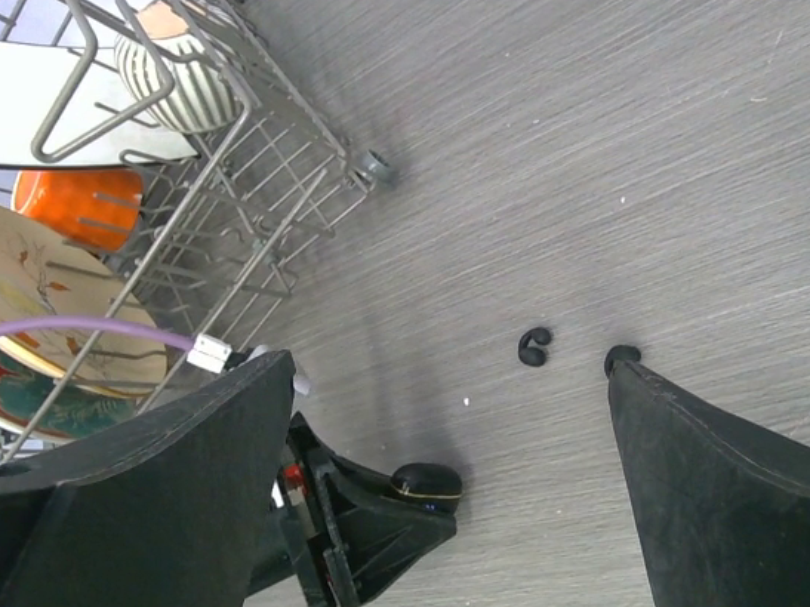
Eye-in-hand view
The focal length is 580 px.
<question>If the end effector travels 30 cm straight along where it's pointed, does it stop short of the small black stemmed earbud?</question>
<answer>No</answer>
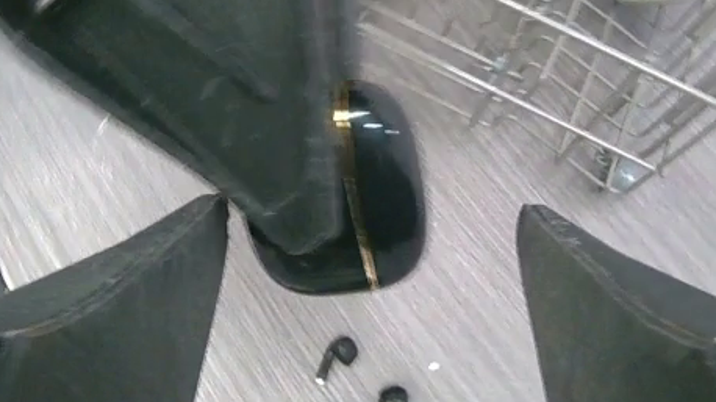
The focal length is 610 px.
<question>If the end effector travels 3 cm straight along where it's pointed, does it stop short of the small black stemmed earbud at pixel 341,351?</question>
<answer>Yes</answer>
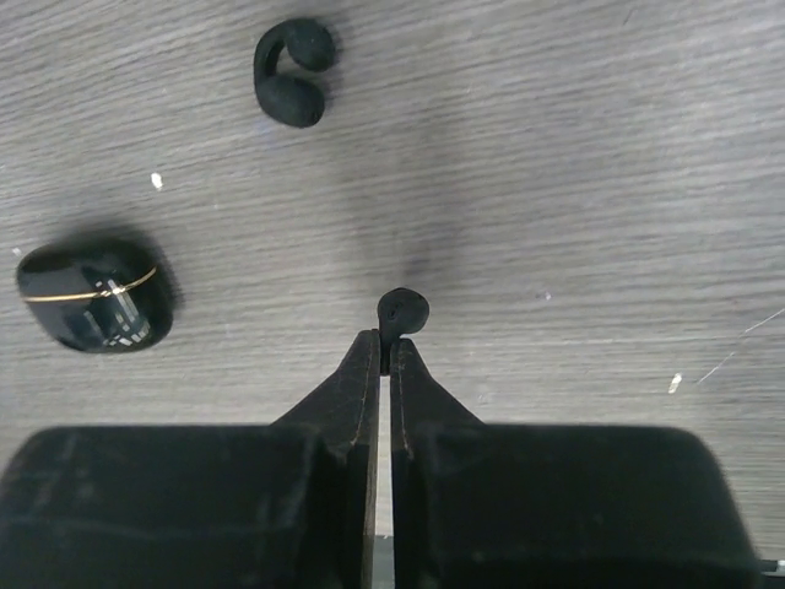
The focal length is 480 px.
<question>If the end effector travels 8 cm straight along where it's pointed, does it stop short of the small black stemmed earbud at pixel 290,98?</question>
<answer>No</answer>
